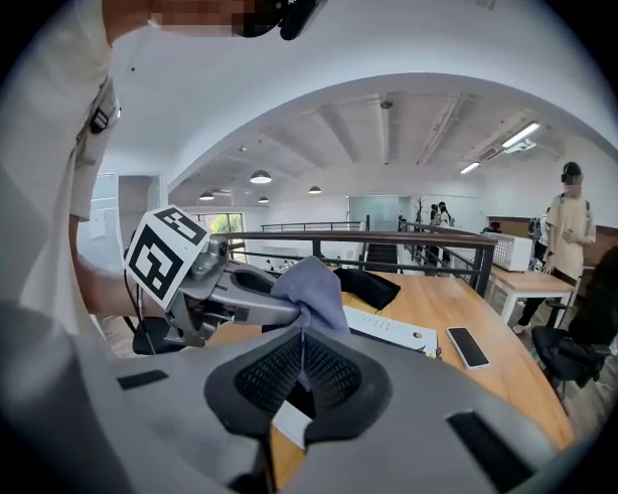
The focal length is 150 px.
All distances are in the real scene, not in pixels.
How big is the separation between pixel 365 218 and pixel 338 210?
1186 millimetres

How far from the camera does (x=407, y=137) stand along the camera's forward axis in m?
3.358

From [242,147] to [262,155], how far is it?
1275mm

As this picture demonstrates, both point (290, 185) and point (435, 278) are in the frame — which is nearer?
point (435, 278)

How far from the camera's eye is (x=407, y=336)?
26.8cm

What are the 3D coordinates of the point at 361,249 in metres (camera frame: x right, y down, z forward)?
(1.844, 0.069, 5.137)

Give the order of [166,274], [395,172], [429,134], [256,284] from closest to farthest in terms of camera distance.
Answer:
1. [166,274]
2. [256,284]
3. [429,134]
4. [395,172]

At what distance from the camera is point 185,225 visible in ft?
0.429

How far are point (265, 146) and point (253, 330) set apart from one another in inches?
184.13

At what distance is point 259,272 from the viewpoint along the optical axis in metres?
0.202

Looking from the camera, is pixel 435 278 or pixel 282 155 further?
pixel 282 155

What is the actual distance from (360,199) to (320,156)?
232.9 centimetres

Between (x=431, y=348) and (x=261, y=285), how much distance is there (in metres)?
0.347

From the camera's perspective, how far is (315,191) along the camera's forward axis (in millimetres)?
5680

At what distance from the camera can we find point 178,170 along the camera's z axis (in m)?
2.069

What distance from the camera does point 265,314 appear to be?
0.150 metres

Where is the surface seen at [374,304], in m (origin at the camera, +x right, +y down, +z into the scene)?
(0.248, 0.215, 0.524)

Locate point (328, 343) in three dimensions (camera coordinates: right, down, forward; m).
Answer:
(0.012, 0.057, 0.080)

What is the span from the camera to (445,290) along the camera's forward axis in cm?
57.0

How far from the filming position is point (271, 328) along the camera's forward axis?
0.167 meters

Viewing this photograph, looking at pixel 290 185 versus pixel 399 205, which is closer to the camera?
pixel 399 205

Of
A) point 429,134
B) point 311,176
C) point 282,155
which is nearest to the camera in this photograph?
point 429,134

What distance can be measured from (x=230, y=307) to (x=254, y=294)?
0.092 ft
